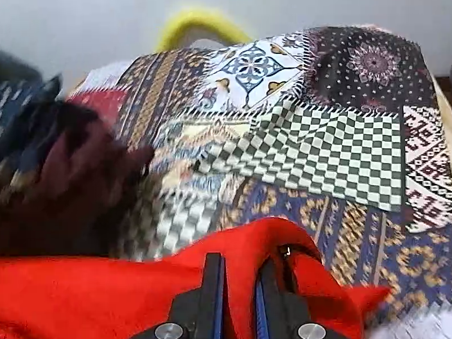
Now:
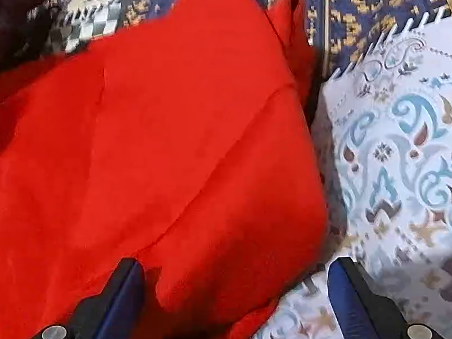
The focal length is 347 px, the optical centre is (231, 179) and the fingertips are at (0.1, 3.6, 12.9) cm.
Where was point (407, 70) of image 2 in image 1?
out of view
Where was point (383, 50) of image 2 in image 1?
[413, 325]
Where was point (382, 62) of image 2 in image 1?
[410, 334]
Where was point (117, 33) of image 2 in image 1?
[210, 234]
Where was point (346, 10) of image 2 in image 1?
[391, 269]
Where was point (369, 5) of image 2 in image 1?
[409, 269]
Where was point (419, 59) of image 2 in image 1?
out of view
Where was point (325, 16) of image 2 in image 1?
[376, 271]
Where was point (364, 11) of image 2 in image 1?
[404, 273]
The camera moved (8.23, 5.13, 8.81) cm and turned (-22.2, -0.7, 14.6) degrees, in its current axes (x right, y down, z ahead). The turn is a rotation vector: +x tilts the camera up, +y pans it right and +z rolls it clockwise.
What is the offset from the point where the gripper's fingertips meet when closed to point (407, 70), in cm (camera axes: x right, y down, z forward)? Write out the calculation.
In image 1: out of view, so can't triangulate
Estimated depth ≈ 14.3 cm
Right of the camera ≈ 8.3 cm
Down from the camera ≈ -5.2 cm
Offset = (right, down, depth) − fingertips = (8.3, -5.2, 14.3) − (0.1, 3.6, 12.9) = (8.2, -8.8, 1.4) cm
Would closing now pinch that exact spot? no
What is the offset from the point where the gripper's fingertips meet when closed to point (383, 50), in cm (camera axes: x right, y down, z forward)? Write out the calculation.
In image 1: (413, 325)
Lens distortion: too large to triangulate
Estimated depth ≈ 16.5 cm
Right of the camera ≈ 8.2 cm
Down from the camera ≈ -7.0 cm
Offset = (right, down, depth) − fingertips = (8.2, -7.0, 16.5) − (0.1, 3.6, 12.9) = (8.1, -10.6, 3.6) cm
Would closing now pinch that exact spot? no
